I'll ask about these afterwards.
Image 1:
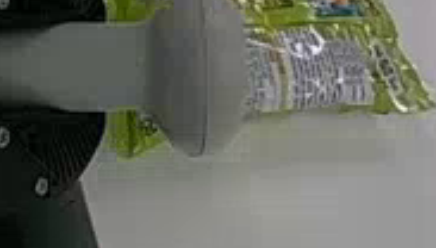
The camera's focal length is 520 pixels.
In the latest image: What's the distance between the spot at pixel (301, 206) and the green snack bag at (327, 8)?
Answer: 14.2 centimetres
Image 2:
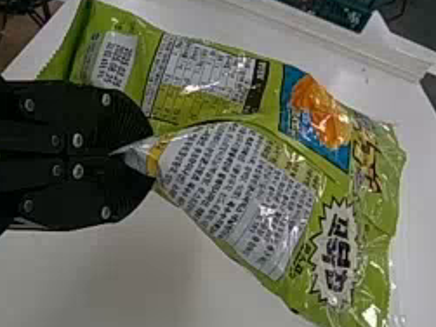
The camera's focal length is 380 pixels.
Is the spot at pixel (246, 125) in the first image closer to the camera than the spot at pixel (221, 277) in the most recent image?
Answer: No
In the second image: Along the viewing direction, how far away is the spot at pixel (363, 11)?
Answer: 64.2 centimetres
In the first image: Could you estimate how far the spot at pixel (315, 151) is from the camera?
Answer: 37.0 centimetres
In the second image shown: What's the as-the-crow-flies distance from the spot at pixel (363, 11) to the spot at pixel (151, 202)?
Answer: 54.4 centimetres
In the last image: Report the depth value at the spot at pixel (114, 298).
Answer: 26.1 centimetres
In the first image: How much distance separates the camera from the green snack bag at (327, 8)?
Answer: 36.6 centimetres
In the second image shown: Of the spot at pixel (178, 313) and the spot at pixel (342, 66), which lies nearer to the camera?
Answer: The spot at pixel (178, 313)
